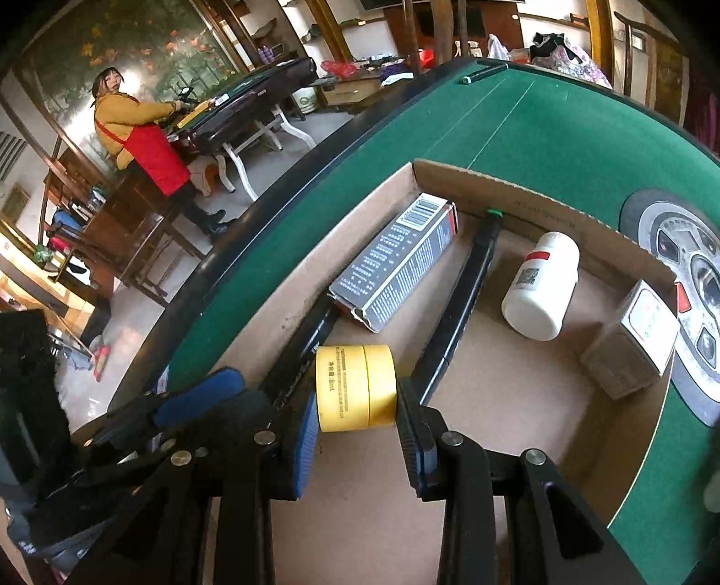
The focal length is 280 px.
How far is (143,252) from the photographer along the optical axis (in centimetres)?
136.1

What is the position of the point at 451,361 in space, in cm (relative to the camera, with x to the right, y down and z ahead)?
(4.7, 3.5, 13.7)

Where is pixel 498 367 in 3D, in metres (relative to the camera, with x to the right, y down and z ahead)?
(0.070, 0.037, 0.127)

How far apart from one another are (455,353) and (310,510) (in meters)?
0.116

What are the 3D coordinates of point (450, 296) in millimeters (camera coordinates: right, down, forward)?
(51, 2, 156)

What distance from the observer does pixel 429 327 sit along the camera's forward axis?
0.151m

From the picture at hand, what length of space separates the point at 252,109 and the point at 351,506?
1.643 m

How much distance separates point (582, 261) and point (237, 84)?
2283mm

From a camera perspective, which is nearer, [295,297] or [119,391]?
[295,297]

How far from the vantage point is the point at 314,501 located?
11.8 centimetres

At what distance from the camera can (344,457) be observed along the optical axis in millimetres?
128

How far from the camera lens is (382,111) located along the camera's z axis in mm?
323

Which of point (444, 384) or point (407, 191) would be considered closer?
point (444, 384)

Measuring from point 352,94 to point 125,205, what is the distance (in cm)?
220.1

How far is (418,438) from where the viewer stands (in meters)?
0.072

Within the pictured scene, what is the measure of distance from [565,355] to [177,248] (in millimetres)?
2110

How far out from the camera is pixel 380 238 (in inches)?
6.33

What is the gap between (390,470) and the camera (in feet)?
0.385

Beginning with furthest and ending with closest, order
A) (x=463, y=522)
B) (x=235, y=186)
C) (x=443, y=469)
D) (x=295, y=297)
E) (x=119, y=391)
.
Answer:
(x=235, y=186), (x=119, y=391), (x=295, y=297), (x=443, y=469), (x=463, y=522)

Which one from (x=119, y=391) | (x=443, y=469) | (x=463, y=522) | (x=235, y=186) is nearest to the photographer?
(x=463, y=522)

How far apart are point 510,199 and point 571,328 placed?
3.41 inches

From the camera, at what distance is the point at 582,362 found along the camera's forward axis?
11.1 cm

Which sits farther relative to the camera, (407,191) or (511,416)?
(407,191)
